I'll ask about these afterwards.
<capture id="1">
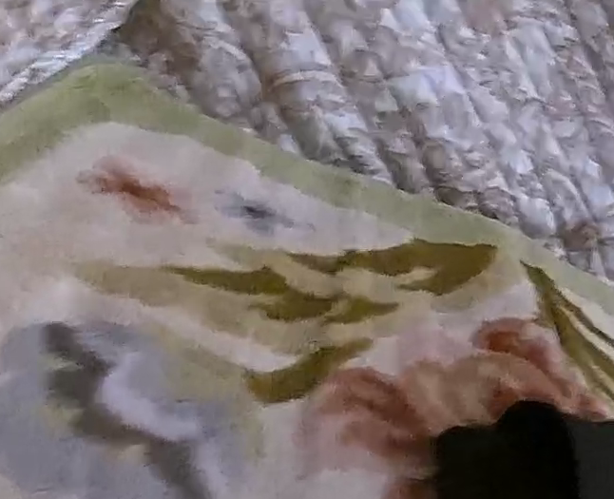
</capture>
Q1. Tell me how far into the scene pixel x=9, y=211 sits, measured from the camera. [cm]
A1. Roughly 24.9 cm from the viewpoint.

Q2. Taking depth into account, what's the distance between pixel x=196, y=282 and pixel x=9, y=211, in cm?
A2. About 9.7 cm, straight-line.

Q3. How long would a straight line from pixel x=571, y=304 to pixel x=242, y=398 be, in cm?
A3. 31.0 cm

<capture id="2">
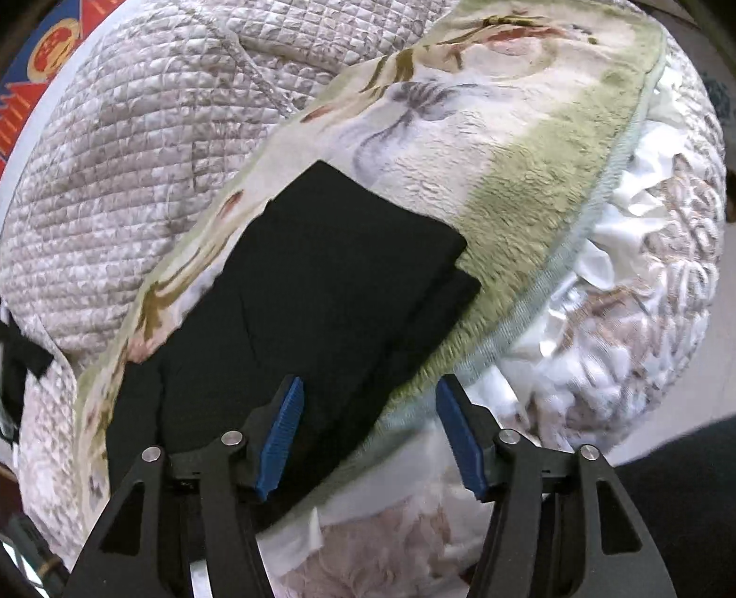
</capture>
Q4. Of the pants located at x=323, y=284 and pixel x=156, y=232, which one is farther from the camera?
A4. Pixel x=156, y=232 is further away.

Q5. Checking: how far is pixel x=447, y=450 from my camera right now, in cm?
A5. The camera is 11.1 cm from pixel x=447, y=450.

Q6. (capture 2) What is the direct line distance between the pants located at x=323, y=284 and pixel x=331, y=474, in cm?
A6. The distance is about 9.2 cm.

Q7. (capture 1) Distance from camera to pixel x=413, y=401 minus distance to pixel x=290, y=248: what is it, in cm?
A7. Looks like -7.0 cm.

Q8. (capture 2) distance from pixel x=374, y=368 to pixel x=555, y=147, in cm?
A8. It comes to 15.2 cm.

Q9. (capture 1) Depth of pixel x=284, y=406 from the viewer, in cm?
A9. I'd estimate 23.6 cm.

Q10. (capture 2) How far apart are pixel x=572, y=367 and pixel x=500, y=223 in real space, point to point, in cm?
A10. Best guess: 7.6 cm.

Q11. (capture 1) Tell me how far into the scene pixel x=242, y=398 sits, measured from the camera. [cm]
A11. 22.6 cm.

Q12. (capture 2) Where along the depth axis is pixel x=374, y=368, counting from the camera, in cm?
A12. It's about 11.4 cm away.

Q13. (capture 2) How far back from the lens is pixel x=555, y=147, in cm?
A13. Around 12.0 cm.

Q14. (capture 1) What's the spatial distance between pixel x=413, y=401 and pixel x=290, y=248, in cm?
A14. It comes to 11.8 cm.

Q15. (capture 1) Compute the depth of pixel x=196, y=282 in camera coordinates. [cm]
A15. Somewhere near 27.3 cm.

